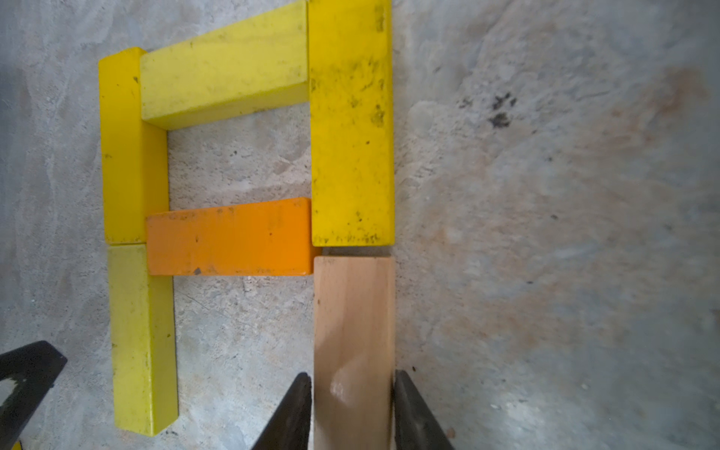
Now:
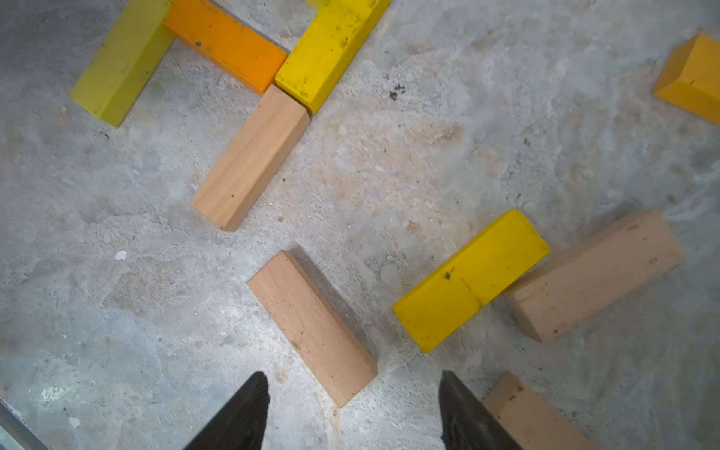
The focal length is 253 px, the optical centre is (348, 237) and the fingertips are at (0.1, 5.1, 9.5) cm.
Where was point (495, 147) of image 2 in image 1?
out of view
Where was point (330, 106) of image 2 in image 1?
[409, 213]
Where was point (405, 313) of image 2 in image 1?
out of view
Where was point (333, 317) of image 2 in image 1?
out of view
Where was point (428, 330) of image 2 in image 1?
out of view
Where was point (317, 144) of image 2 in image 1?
[427, 283]
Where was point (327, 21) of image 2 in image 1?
[331, 107]
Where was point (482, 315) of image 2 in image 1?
out of view
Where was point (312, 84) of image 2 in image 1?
[375, 214]
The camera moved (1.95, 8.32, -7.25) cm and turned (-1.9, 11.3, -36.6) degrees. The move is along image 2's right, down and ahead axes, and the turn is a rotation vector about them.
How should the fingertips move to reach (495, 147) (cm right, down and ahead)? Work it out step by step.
Same point in image 1: out of view, so can't triangulate
Depth ~ 16.6 cm
Right of the camera ~ 9.7 cm
Down from the camera ~ -5.5 cm
From the fingertips = (right, down, depth) - fingertips = (9.7, -5.5, 16.6) - (0.1, 5.1, 9.5) = (9.6, -10.6, 7.1) cm
If I closed now, would that point be between the fingertips? no
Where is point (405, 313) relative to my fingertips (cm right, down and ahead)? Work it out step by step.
Same point in image 1: out of view, so can't triangulate
Depth ~ 14.6 cm
Right of the camera ~ 3.3 cm
Down from the camera ~ 4.1 cm
From the fingertips = (right, down, depth) - fingertips = (3.3, 4.1, 14.6) - (0.1, 5.1, 9.5) = (3.2, -1.0, 5.1) cm
If I closed now, would that point be between the fingertips? no
